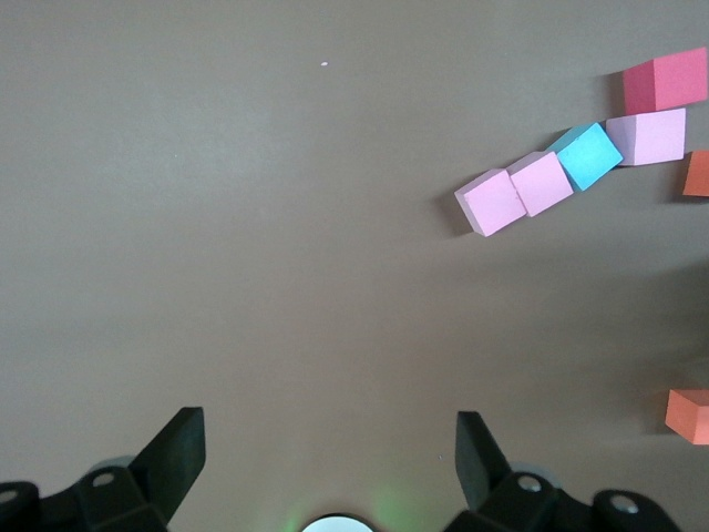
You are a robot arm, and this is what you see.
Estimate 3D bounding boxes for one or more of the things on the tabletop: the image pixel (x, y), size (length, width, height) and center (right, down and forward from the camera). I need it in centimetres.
light purple cube: [651, 137]; [7.0, 6.0, 6.2]; [36.7, -16.3, 54.7] cm

